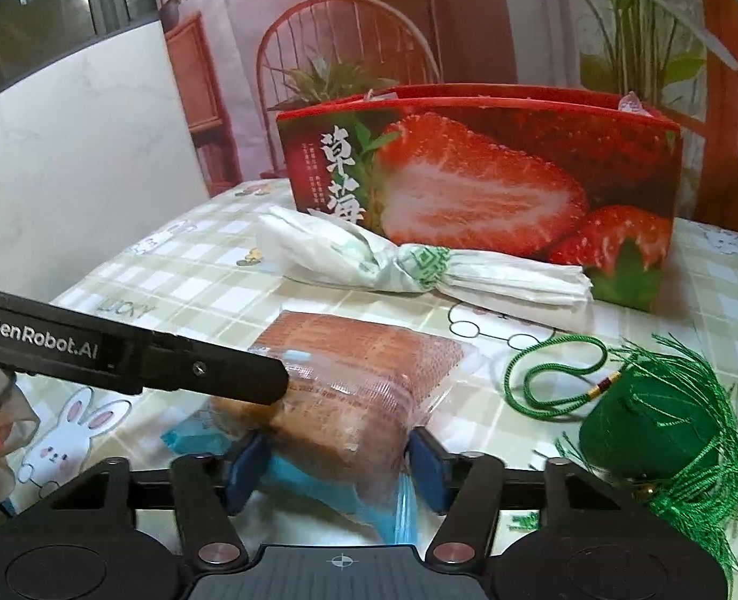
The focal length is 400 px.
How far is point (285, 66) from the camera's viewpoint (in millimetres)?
675

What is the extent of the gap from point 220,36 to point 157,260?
61.6cm

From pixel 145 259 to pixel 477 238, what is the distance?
0.414m

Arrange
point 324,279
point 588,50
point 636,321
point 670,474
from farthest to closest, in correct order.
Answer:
point 588,50, point 324,279, point 636,321, point 670,474

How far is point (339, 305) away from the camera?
296mm

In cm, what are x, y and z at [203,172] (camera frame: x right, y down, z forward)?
(-46.2, -37.4, 103.2)

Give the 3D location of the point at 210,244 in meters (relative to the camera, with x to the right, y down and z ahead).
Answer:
(-0.190, -0.070, 0.457)

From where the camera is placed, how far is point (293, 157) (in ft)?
1.099

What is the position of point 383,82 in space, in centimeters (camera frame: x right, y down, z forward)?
(2.8, -35.9, 59.1)

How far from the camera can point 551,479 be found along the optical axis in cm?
7.6

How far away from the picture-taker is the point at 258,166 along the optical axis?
891 mm

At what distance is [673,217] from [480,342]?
0.154 m

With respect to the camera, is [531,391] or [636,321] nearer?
[531,391]

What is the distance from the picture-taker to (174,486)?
7.0 centimetres

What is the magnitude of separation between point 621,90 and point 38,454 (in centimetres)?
75.4

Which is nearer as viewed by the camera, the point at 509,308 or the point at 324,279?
the point at 509,308

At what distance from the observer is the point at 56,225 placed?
0.901m

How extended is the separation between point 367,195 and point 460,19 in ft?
1.272

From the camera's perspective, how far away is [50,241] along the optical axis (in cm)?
89.7

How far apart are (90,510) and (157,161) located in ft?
4.094

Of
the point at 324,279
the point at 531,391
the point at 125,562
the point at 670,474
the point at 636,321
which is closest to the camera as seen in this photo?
the point at 125,562

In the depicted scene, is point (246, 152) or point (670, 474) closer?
point (670, 474)

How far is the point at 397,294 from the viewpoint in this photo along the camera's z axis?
0.296m
